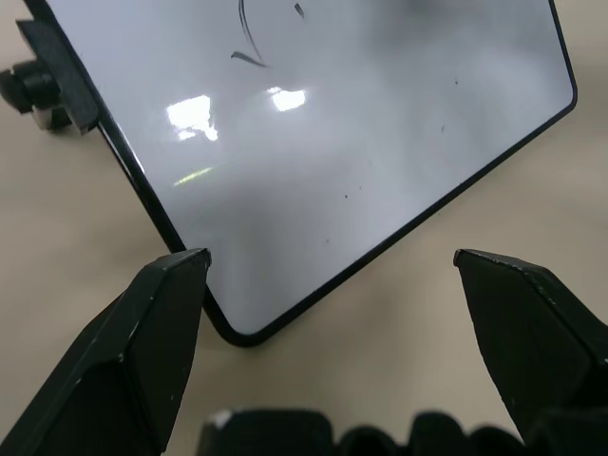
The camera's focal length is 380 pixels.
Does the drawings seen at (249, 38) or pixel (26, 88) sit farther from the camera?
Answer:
The more distant is the drawings seen at (249, 38).
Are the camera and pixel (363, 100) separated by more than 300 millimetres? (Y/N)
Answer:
N
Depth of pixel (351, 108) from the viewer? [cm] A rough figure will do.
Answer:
Pixel (351, 108) sits about 16 centimetres away.
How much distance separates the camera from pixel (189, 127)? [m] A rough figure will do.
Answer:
Pixel (189, 127) sits about 0.13 metres away.
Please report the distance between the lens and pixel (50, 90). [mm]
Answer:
Estimated at 112 millimetres.
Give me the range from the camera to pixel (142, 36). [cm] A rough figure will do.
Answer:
That's 12 centimetres.
